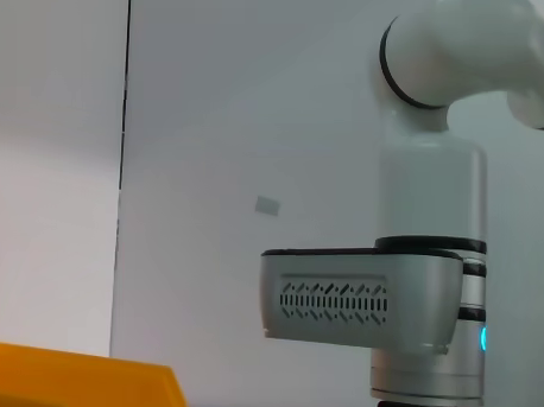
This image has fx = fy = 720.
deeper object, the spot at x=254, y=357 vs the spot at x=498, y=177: The spot at x=498, y=177.
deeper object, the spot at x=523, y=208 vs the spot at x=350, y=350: The spot at x=523, y=208.
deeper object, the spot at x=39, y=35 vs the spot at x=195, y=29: The spot at x=195, y=29.
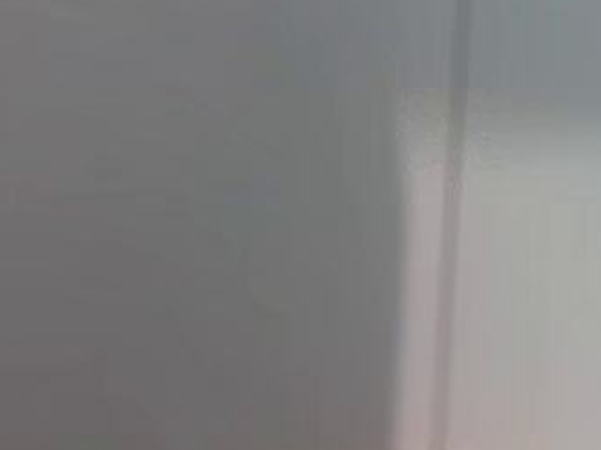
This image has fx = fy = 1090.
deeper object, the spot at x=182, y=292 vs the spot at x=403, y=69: The spot at x=403, y=69.
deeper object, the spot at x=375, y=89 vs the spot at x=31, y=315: The spot at x=375, y=89.
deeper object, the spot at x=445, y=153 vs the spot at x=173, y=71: The spot at x=445, y=153.
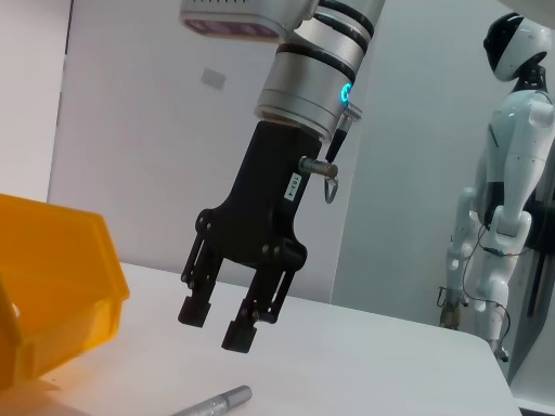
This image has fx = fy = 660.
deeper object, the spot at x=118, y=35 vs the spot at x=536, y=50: The spot at x=536, y=50.
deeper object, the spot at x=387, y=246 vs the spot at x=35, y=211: The spot at x=387, y=246.
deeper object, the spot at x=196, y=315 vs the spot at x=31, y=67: The spot at x=31, y=67.
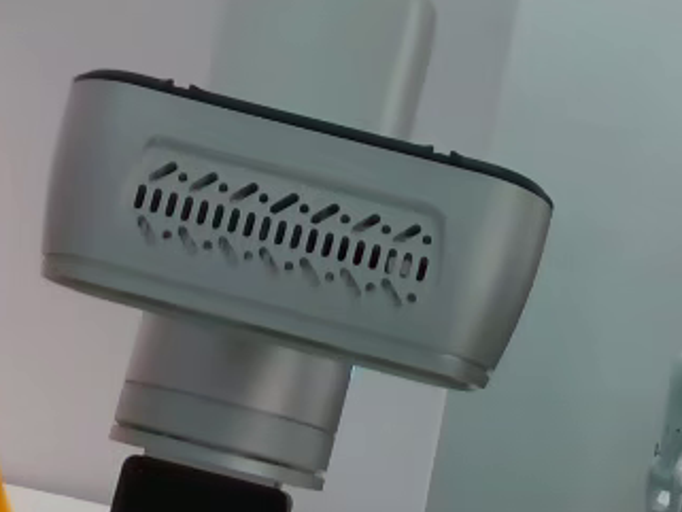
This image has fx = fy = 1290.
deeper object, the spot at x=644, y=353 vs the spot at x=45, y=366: The spot at x=644, y=353.
